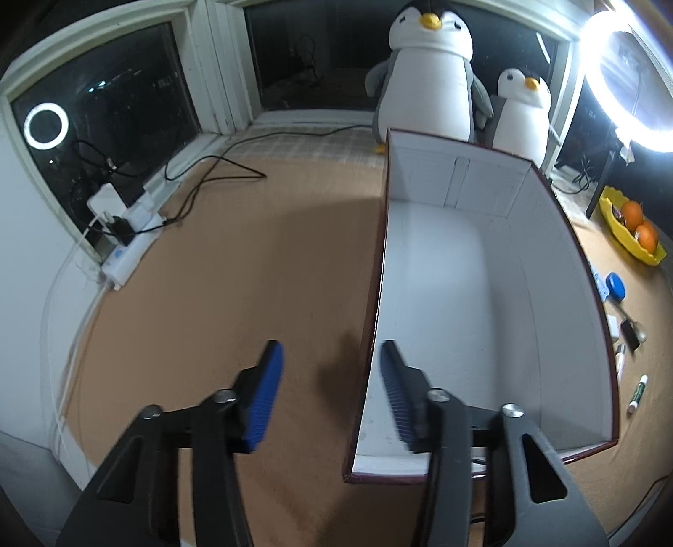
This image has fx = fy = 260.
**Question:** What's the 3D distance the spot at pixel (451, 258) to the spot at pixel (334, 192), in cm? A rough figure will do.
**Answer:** 18 centimetres.

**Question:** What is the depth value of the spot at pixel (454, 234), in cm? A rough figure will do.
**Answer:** 29 centimetres.

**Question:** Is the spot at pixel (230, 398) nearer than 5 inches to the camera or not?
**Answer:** Yes.

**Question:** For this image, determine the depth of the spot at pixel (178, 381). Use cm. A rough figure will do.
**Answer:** 21 centimetres.

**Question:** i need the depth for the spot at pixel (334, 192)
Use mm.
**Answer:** 342 millimetres.

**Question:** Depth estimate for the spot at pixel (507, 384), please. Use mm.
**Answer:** 186 millimetres.

